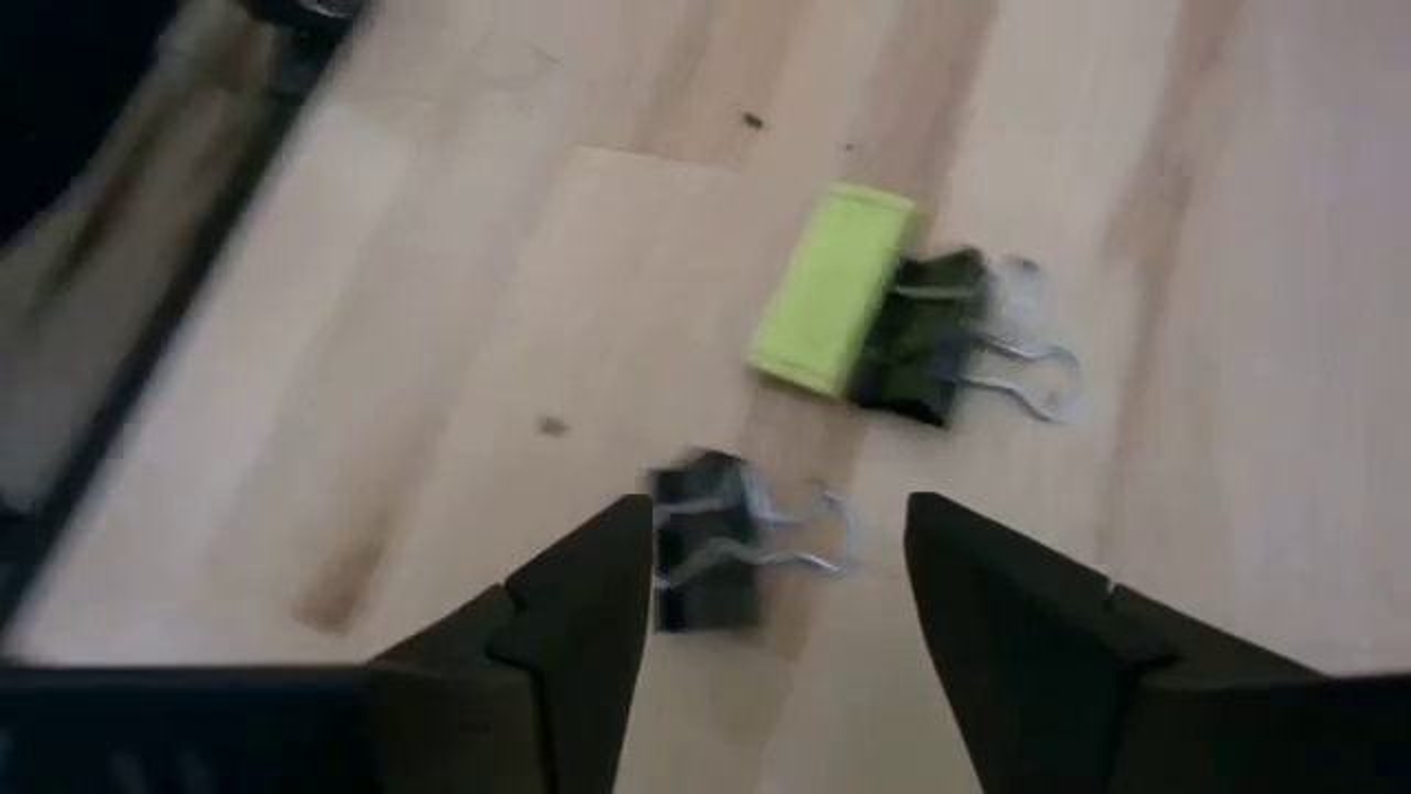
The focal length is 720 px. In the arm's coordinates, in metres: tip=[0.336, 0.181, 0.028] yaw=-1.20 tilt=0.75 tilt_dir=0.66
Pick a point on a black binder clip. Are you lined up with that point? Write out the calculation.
Black binder clip: pixel (924, 365)
Spot straight below the gripper: (808, 554)
Error right in the picture ≈ 0.025 m
Error up in the picture ≈ 0.034 m
Picture right, in the arm's axes = (cos(yaw), sin(yaw)) = (cos(-1.20), sin(-1.20)) = (0.362, -0.932)
Picture up, in the arm's axes = (-sin(yaw), cos(yaw)) = (0.932, 0.362)
Move = error right · picture right + error up · picture up = 0.025 · (0.362, -0.932) + 0.034 · (0.932, 0.362) = (0.041, -0.011) m
New position = tip + move = (0.336, 0.181) + (0.041, -0.011) = (0.377, 0.170) m
Length of the move = √(0.041² + (-0.011)²) = 0.042 m
Lined up (within 0.02 m)? 0.042 ≥ 0.02, so no
